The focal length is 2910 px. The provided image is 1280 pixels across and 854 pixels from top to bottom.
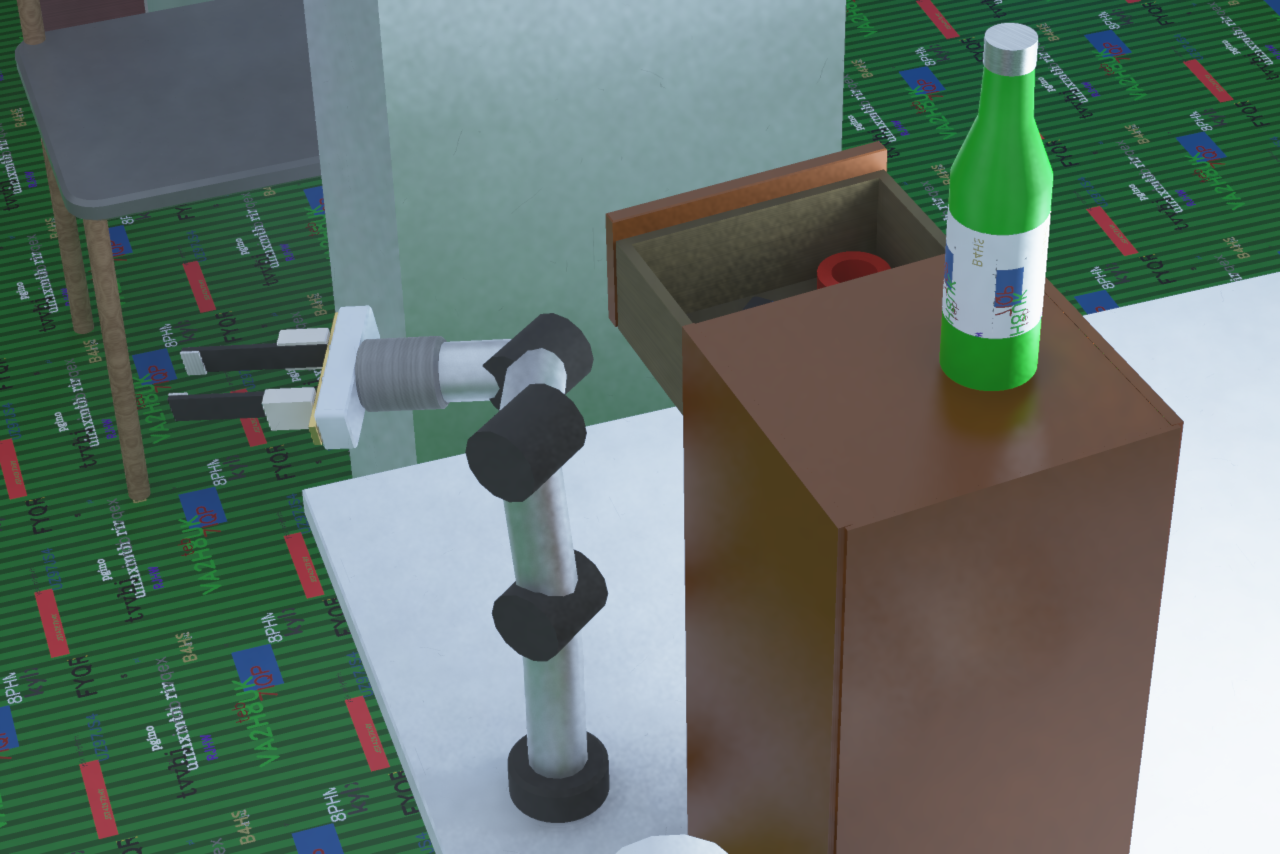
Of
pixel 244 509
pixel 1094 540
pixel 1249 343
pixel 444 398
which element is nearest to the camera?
pixel 1094 540

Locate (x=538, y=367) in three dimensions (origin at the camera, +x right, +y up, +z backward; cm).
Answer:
(-7.3, 4.3, -209.9)

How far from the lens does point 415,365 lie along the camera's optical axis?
215.4 centimetres

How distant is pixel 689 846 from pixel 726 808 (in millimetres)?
267

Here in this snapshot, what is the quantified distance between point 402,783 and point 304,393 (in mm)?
1230

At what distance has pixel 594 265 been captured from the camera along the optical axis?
3072 millimetres

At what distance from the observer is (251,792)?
3.309 metres

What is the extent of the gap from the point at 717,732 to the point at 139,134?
1.790m

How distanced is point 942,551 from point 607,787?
566 millimetres

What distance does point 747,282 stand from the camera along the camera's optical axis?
200.6cm

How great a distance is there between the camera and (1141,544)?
1785mm

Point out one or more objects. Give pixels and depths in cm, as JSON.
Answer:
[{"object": "bottle", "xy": [998, 226], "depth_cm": 169.3}]

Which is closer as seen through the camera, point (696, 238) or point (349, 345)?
point (696, 238)

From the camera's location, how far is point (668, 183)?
3.040 m

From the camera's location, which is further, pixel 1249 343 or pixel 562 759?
pixel 1249 343

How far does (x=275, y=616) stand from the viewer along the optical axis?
354.1cm

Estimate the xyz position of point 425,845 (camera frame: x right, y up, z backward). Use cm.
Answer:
(-23.9, -46.6, -324.0)

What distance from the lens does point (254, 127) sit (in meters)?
3.552
